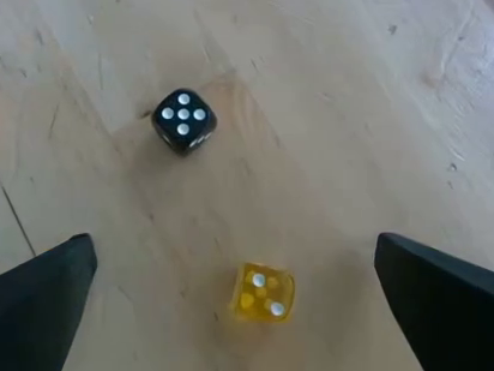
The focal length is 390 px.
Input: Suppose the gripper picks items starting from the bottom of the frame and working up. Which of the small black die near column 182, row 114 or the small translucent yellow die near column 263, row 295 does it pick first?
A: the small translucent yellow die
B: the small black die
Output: A: the small translucent yellow die
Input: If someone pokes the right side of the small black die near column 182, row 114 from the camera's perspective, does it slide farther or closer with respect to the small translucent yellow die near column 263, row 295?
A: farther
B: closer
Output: A: farther
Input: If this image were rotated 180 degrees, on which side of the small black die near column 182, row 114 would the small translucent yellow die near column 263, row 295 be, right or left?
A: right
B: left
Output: B: left
